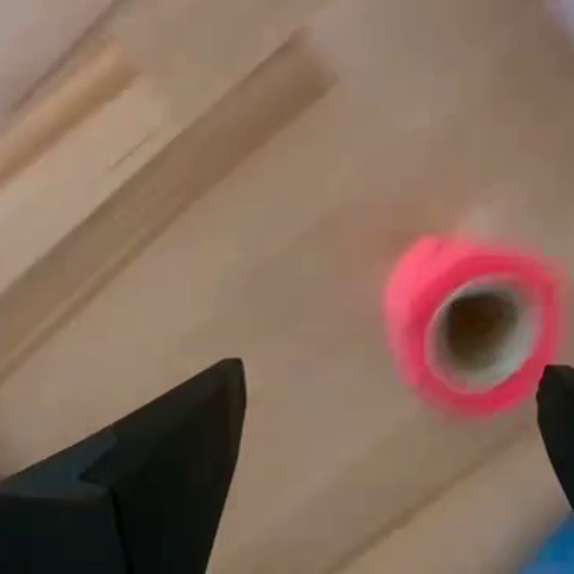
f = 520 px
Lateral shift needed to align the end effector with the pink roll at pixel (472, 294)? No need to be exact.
From here, 4 centimeters right.
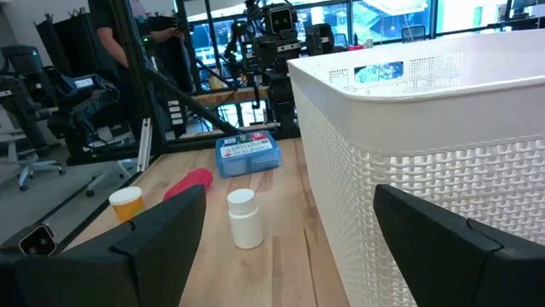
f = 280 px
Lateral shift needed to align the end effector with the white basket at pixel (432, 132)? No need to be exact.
From here, 6 centimeters right.
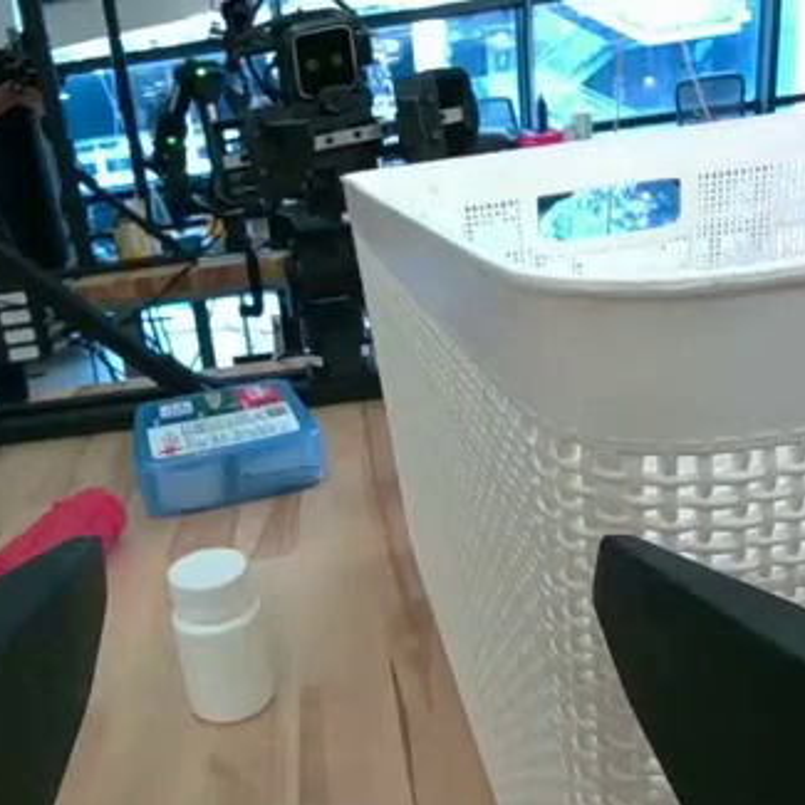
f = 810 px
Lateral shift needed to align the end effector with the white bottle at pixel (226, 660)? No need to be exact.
From here, 4 centimeters left.
